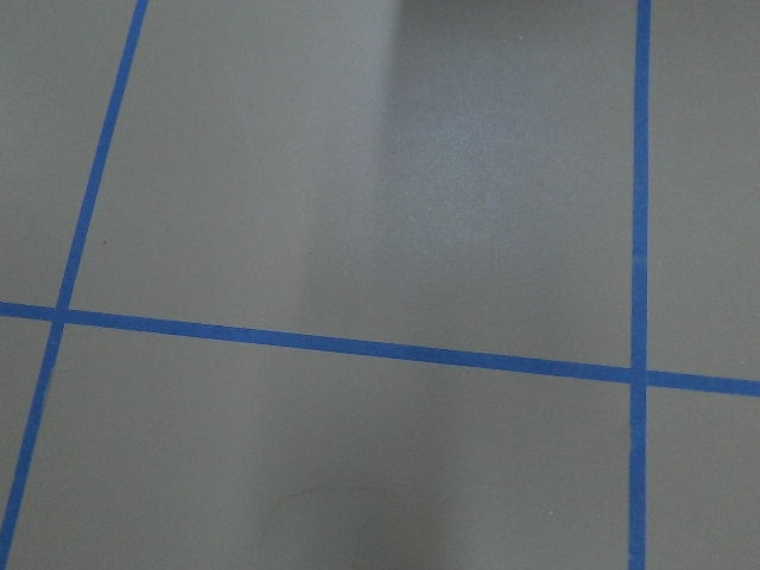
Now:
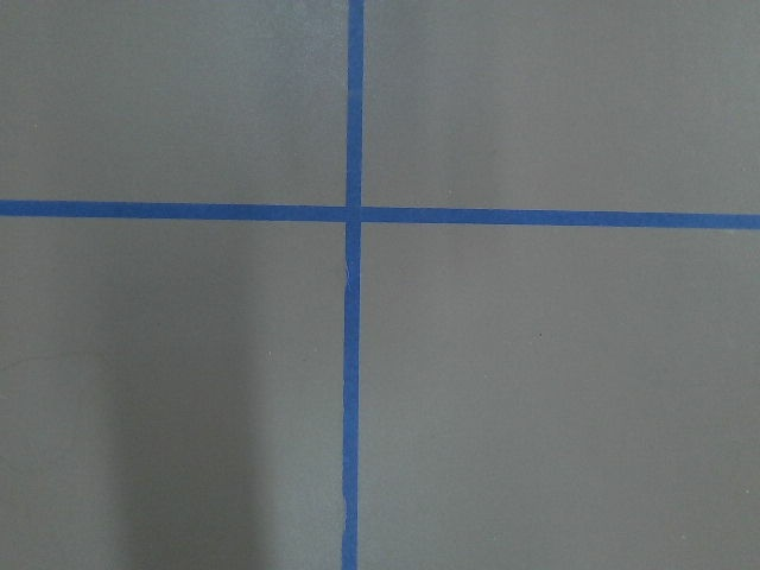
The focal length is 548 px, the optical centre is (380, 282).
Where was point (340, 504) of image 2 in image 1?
out of view
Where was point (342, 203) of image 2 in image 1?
[627, 364]
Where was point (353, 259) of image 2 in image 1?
[638, 423]
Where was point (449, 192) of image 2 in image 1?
[740, 362]
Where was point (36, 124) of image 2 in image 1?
[346, 273]
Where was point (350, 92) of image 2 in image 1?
[635, 257]
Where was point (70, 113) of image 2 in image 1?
[376, 265]
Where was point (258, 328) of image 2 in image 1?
[538, 486]
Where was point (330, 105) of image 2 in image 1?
[615, 269]
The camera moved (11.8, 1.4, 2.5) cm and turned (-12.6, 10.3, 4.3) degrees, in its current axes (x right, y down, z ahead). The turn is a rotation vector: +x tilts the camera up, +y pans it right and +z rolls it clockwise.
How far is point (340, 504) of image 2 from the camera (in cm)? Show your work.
In image 1: out of view, so can't triangulate
Estimated depth ≈ 35.3 cm
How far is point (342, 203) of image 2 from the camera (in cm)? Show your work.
In image 1: (627, 364)
Lens distortion: small
Corrected for the turn = (627, 364) rotated by (12.6, -10.3, -4.3) degrees = (516, 227)
Parallax in x = 516 - 342 = 174 px
Pixels from centre = 516 - 380 = 136 px
Depth = (focal length · move right - pixels from centre · move ahead) / parallax = (548 · 11.8 - 136 · 2.5) / 174 = (6466.4 - 340) / 174 = 6126.4 / 174 = 35.2 cm
